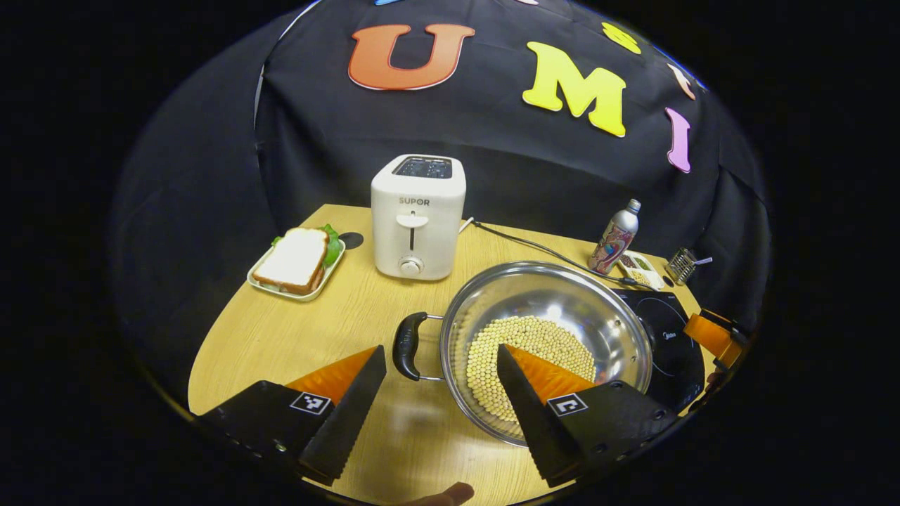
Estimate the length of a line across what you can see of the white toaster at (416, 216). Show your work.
True span ≈ 10.9 cm
Endpoints: (372, 212), (460, 220)
Span in pixels = √((460 - 372)² + (220 - 212)²) = 88 px
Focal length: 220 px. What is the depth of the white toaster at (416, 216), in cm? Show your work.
Depth = focal length · true span / span in pixels = 220 · 10.9 / 88 = 27.2 cm
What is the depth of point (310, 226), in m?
0.393
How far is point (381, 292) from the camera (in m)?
0.292
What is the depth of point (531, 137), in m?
0.455
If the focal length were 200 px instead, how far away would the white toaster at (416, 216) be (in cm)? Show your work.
Depth = focal length · true span / span in pixels = 200 · 10.9 / 88 = 24.8 cm
